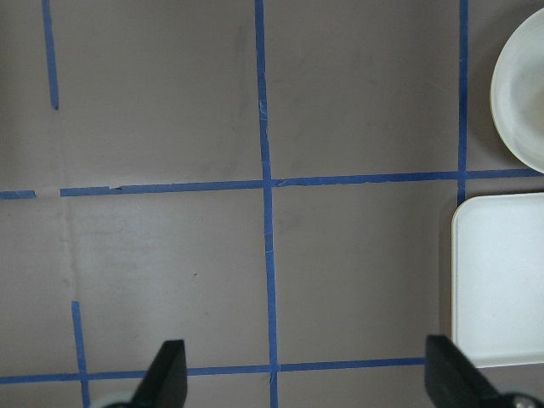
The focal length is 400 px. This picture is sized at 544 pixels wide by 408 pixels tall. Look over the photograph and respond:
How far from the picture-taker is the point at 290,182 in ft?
1.58

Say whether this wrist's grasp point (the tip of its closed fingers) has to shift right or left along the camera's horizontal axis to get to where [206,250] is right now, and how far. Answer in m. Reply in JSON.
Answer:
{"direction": "left", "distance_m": 0.096}

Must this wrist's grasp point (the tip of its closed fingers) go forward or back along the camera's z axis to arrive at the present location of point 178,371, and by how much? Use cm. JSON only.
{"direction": "back", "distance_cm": 2.4}

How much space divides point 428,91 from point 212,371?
442mm

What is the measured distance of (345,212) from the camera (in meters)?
0.49

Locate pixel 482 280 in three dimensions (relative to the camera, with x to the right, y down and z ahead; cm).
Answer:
(26.4, 9.6, 49.9)

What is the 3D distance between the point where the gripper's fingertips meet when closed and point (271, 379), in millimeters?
395

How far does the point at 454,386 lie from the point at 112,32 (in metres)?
0.48

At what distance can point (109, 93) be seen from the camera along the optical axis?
464mm

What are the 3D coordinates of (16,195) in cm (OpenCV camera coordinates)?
(-31.2, -1.0, 47.8)

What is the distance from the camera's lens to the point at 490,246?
49.3 cm

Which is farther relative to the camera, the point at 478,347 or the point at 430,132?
the point at 478,347

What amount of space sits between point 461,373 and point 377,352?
427 millimetres

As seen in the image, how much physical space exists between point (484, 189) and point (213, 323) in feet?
1.24

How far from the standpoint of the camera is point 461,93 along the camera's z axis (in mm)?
469

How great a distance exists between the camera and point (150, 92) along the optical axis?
1.523 feet

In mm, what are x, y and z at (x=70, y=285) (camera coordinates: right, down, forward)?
(-254, 102, 495)

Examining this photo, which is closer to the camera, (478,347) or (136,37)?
(136,37)

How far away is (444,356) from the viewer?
12.9 cm

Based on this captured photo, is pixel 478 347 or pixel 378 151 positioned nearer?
pixel 378 151

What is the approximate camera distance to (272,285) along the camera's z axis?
0.50 meters

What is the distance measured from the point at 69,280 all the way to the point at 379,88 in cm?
44.7

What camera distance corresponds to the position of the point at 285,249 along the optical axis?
49.3 centimetres

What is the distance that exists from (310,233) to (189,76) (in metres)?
0.24

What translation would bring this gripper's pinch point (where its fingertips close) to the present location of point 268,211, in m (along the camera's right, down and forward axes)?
(-0.019, -0.049, 0.326)
